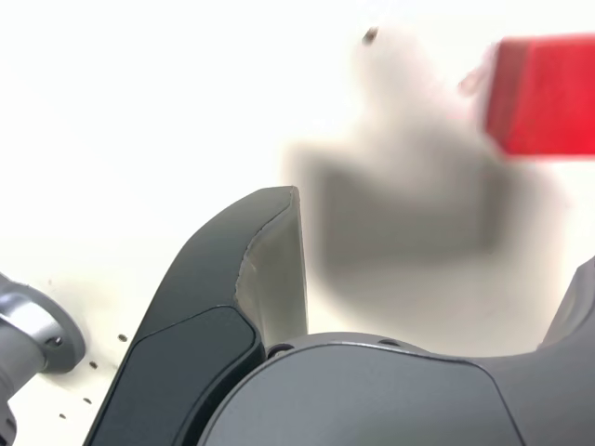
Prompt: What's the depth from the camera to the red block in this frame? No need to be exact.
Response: Approximately 124 millimeters.

